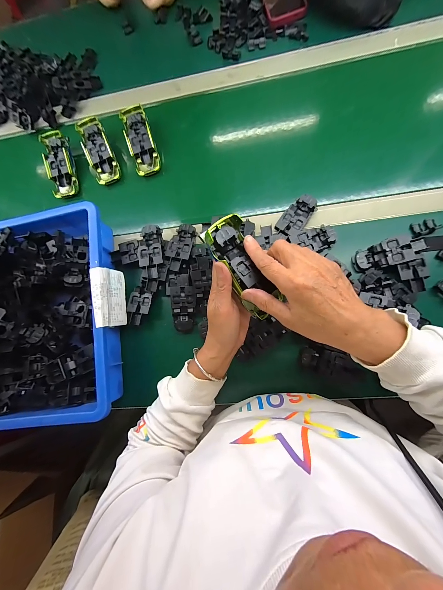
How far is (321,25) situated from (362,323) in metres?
0.658

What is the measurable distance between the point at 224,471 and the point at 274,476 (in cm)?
4.9

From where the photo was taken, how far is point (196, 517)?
0.568ft

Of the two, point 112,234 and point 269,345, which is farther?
point 112,234

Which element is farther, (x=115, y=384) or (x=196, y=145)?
(x=196, y=145)

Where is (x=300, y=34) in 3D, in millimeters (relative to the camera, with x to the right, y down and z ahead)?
(165, -538, 471)

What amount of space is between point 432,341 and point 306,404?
0.179 metres

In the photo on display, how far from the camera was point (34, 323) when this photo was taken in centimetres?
40.4

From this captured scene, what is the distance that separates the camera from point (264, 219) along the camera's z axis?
1.342 ft

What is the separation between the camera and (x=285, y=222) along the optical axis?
397 millimetres

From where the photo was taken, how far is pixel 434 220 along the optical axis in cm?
37.0

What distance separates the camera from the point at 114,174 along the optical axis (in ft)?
1.635

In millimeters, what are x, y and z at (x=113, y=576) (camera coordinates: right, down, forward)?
(-78, 204, 155)

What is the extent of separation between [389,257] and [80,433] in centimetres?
142.0

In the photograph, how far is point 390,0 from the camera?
0.437 metres

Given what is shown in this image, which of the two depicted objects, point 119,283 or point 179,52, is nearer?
point 119,283

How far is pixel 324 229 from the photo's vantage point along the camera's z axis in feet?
1.266

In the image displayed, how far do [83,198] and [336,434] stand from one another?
0.648m

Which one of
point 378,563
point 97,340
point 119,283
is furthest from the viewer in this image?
point 119,283

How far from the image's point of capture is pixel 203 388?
1.023 ft

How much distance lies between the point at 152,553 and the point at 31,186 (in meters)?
1.116

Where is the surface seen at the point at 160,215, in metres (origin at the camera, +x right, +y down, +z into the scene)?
(-0.127, -0.166, 0.474)

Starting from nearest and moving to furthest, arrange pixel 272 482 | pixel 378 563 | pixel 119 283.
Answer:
pixel 378 563, pixel 272 482, pixel 119 283
